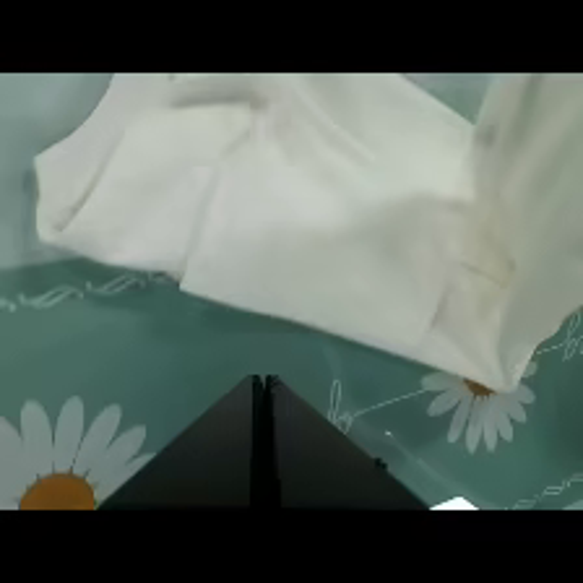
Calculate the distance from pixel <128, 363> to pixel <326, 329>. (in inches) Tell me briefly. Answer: About 5.0 in.
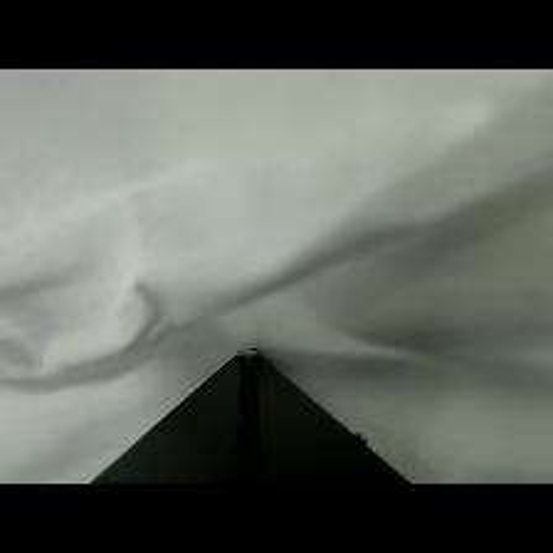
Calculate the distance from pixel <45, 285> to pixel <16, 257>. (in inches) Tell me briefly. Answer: About 0.4 in.
